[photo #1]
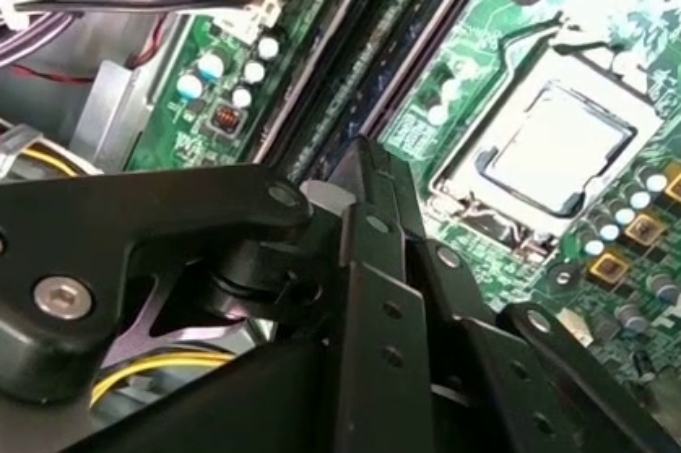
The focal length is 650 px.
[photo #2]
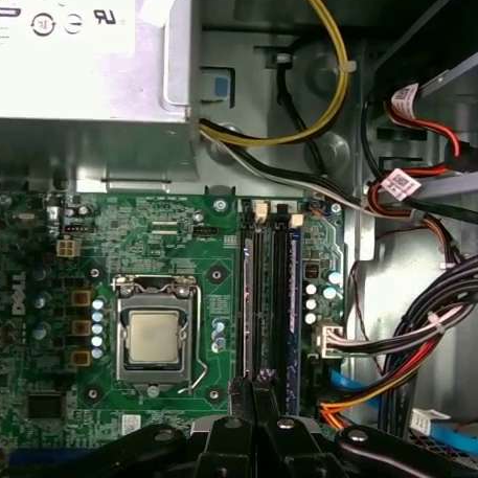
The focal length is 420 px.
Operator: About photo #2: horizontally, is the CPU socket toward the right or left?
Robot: left
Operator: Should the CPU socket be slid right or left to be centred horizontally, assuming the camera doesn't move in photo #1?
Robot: left
